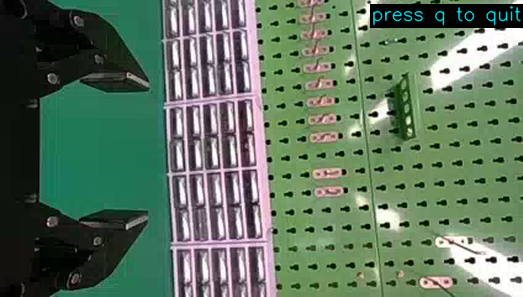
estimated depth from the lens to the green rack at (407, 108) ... 675 mm
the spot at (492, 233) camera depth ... 666 mm
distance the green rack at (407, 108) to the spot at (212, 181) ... 520 mm
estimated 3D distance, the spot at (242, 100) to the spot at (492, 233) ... 709 mm
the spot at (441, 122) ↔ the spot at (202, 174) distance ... 637 mm
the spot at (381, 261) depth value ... 698 mm
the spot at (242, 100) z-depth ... 624 mm
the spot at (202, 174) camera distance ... 621 mm
